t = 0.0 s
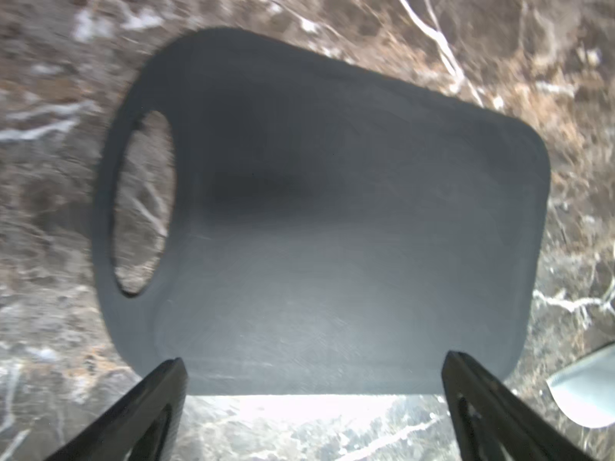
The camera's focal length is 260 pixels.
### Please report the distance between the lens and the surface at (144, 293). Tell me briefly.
Estimated at 0.152 metres.

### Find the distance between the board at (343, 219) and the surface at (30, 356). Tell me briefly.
Around 0.193 metres.

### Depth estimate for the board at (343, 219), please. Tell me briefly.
It's roughly 0.176 metres from the lens.

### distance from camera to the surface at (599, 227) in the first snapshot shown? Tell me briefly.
Its depth is about 0.233 metres.

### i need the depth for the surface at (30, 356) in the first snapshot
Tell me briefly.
Depth: 0.143 metres.

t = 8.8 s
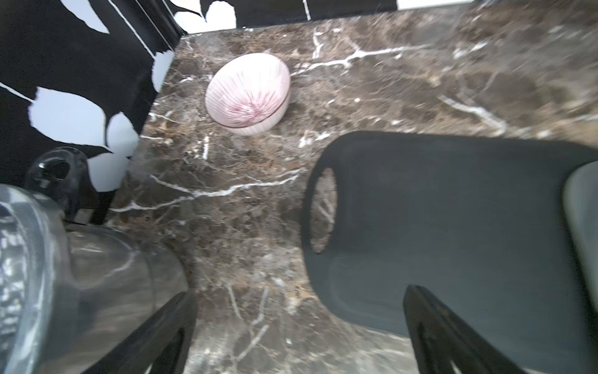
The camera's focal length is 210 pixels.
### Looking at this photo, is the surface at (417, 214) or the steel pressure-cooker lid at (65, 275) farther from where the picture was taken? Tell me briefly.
The surface at (417, 214) lies farther out.

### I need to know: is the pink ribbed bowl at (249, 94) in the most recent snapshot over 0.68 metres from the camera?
no

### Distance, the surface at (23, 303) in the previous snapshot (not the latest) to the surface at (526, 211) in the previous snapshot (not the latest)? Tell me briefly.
I'd say 0.344 metres.

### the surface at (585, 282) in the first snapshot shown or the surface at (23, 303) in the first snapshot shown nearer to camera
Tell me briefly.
The surface at (23, 303) in the first snapshot shown.

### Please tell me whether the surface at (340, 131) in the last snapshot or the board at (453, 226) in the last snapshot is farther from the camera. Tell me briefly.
The surface at (340, 131) in the last snapshot is the farther one.

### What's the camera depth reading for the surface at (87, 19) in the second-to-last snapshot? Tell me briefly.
Its depth is about 0.137 metres.

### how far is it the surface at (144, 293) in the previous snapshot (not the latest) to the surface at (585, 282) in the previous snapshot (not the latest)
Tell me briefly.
That's roughly 0.357 metres.

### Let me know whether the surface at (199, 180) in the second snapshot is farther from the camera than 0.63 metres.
no

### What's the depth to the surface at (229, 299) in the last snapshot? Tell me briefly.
I'd estimate 0.237 metres.

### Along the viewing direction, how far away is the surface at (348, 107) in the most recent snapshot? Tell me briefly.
Approximately 0.303 metres.

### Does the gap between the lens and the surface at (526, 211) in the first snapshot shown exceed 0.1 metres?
yes

